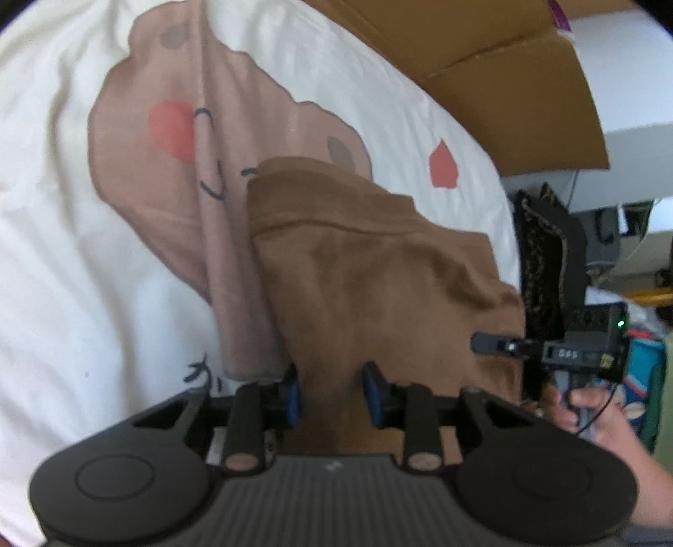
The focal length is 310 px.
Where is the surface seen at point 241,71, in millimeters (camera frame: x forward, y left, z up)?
(138, 54, 125)

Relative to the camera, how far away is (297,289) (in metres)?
0.133

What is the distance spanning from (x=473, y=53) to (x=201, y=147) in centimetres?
32.8

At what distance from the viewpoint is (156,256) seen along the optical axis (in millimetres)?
106

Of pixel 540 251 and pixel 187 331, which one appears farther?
pixel 540 251

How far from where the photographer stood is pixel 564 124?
11.48 inches

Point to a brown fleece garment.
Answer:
[379, 274]

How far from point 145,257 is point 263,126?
91mm

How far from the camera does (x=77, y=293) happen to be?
84 millimetres

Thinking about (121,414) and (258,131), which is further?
(258,131)

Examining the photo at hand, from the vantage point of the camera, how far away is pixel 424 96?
292 millimetres

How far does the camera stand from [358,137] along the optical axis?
0.201m

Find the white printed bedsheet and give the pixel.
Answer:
[63,274]

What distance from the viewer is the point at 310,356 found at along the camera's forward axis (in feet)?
0.437

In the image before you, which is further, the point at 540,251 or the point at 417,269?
the point at 540,251

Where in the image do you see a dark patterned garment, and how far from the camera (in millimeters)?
(543, 261), 383 millimeters

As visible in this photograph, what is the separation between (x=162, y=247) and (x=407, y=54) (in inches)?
13.58

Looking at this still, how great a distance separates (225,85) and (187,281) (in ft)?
0.343

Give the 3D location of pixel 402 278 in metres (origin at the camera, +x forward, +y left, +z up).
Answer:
(0.178, -0.037, 0.008)

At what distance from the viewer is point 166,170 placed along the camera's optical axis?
0.110 metres
